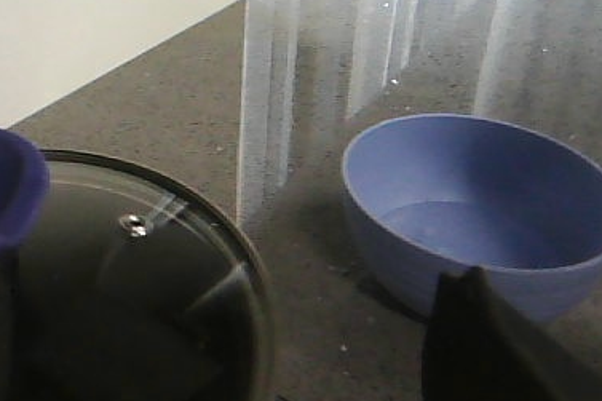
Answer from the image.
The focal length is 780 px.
How far forward along the tool axis does the periwinkle-blue bowl at (449, 194) sit relative to the gripper's fingertips?

0.334m

Identify whether the periwinkle-blue bowl at (449, 194) is left or right of the gripper in the image.

Right

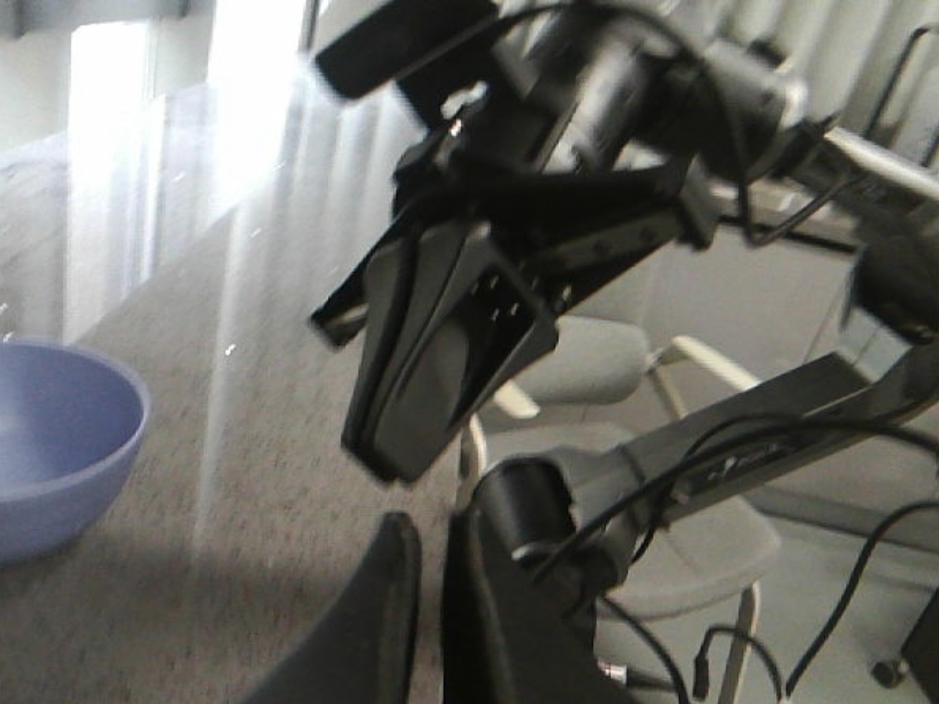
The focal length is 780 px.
How far forward along the tool axis does the periwinkle-blue bowl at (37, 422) sit relative to the gripper's fingertips?

0.316m

Identify whether the periwinkle-blue bowl is left or right of the gripper in the image.

Left

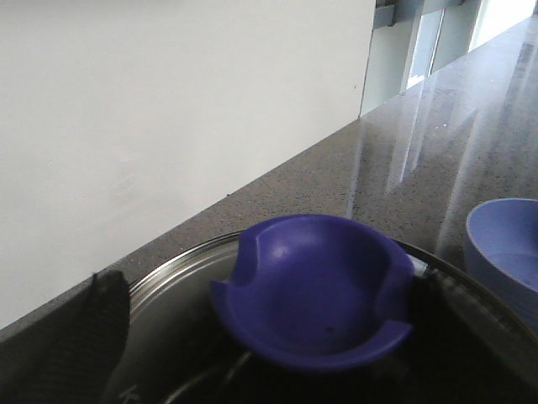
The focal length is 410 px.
How far forward along the tool axis does the bowl at (313, 298) sit relative to the gripper's fingertips?

0.008m

Identify whether the bowl at (313, 298) is left or right of the gripper in the image.

Right

